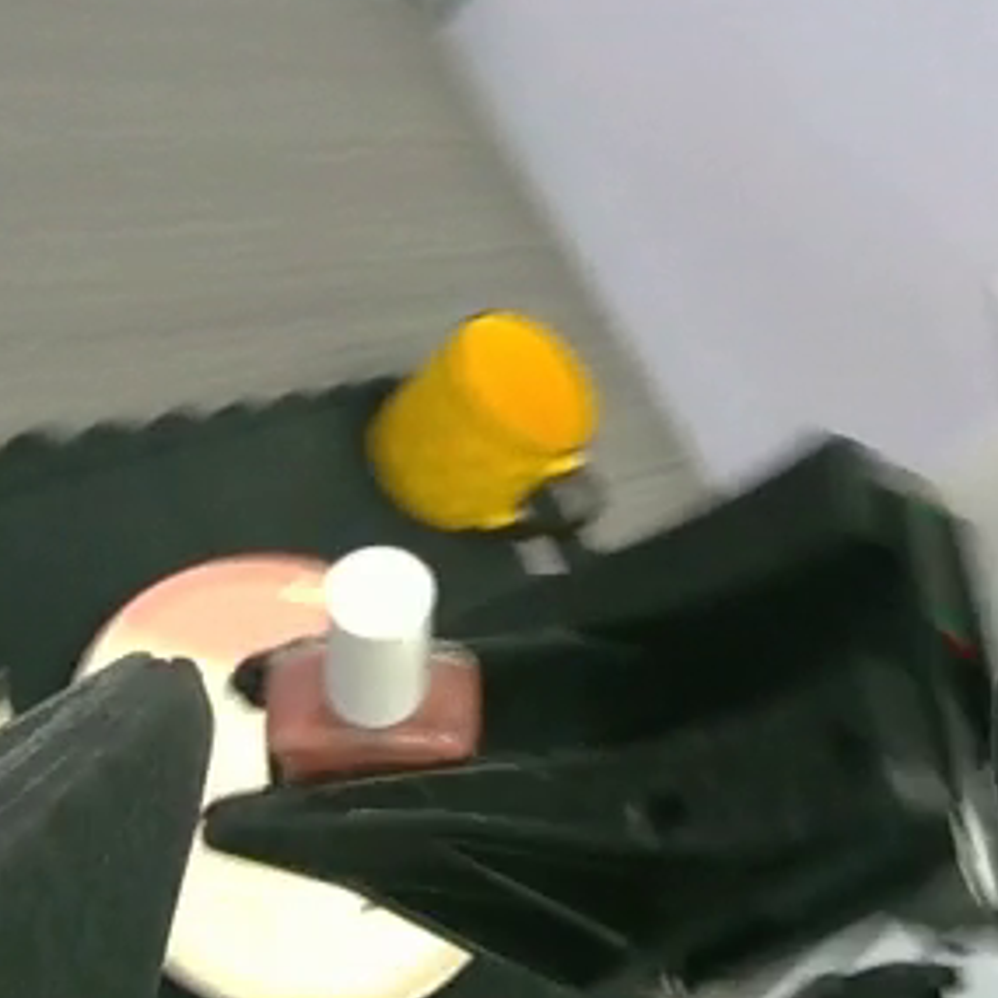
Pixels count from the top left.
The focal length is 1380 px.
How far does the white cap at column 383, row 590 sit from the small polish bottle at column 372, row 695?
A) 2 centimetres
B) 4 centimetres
A)
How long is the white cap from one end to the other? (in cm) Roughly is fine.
3 centimetres.
